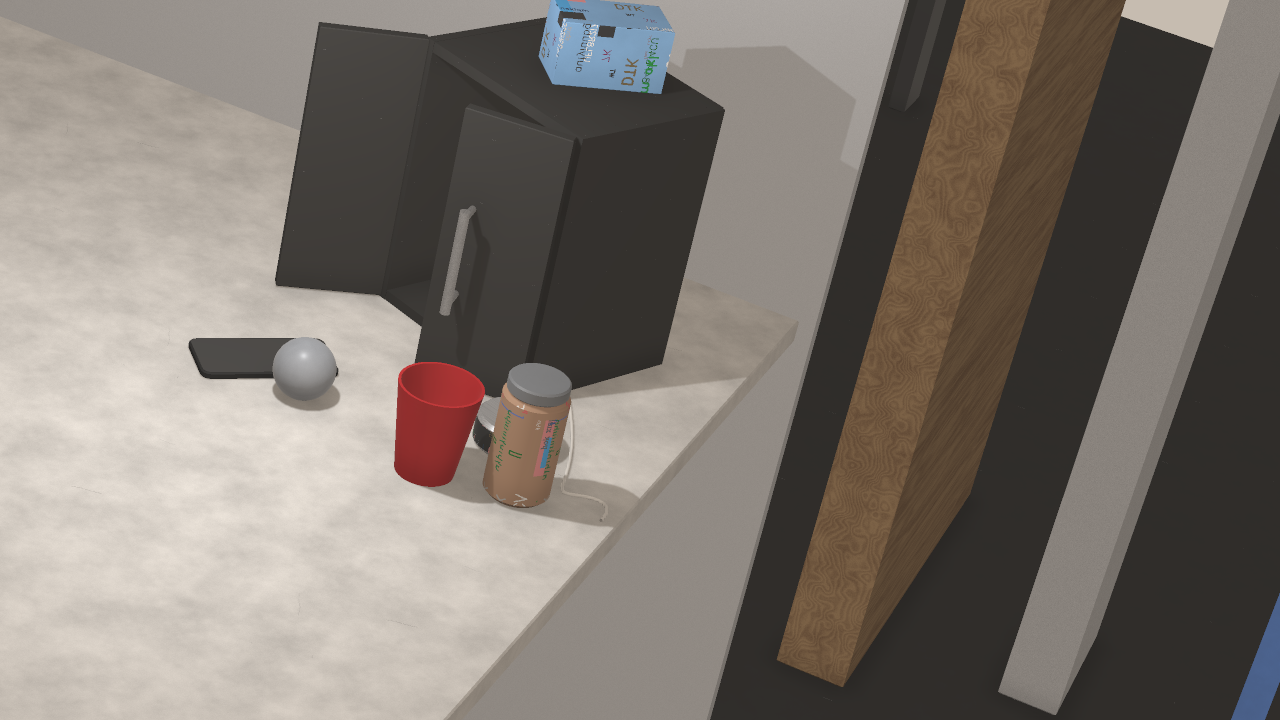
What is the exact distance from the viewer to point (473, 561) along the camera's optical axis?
2.82m

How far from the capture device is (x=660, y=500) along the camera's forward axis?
3.65 metres

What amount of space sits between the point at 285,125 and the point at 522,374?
0.83 m

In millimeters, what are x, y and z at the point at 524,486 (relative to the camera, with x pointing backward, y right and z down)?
(-2907, -117, 128)

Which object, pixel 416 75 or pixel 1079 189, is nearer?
pixel 416 75

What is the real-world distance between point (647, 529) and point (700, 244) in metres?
0.41

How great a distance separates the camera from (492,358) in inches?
121.44

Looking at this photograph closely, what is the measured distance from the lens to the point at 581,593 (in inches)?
147.67

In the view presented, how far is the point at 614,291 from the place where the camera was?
3.12 metres

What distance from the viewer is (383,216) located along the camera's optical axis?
3.20 meters

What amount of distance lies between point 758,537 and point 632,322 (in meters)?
0.55

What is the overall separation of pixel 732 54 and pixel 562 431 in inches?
26.26

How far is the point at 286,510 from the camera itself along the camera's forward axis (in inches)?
111.49

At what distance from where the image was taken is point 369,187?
3.18 meters

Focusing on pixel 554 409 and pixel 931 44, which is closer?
pixel 554 409

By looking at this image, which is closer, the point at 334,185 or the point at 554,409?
the point at 554,409

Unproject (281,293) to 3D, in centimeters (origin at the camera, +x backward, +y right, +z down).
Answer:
(-321.0, -40.0, -7.4)
